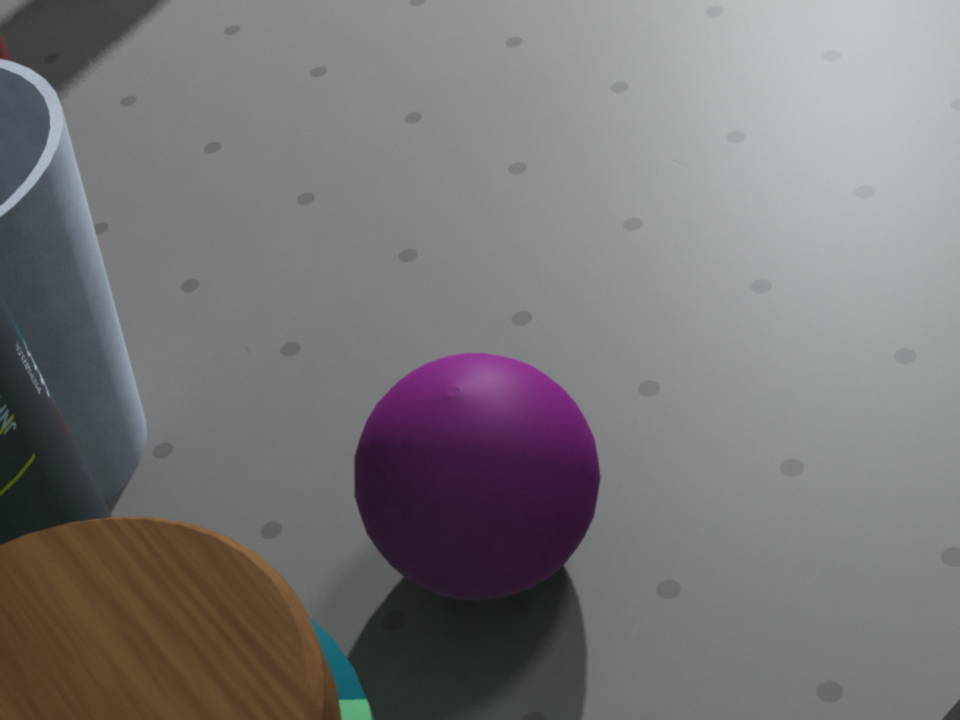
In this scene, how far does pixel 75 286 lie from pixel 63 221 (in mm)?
18

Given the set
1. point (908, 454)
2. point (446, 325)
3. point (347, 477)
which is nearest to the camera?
point (908, 454)

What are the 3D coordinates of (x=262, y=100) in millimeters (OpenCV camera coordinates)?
(-71, -85, 586)

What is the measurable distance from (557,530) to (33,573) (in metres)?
0.15

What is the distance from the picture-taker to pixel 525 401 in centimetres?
39.6

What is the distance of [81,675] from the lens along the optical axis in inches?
10.07

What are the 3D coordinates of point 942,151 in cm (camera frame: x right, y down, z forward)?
(13.1, -5.9, 50.9)

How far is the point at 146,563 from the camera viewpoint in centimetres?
26.9

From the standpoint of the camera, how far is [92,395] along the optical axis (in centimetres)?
44.7

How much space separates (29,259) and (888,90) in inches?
10.30

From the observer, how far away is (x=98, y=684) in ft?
0.83

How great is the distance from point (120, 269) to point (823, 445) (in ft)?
0.72

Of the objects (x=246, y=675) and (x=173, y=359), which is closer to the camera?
(x=246, y=675)

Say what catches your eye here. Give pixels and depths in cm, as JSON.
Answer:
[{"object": "ball", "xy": [476, 476], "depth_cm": 38.7}]

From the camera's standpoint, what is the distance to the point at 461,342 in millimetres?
489

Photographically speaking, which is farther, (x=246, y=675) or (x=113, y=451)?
(x=113, y=451)

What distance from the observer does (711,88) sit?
0.55m

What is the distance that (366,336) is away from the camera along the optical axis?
1.632 ft
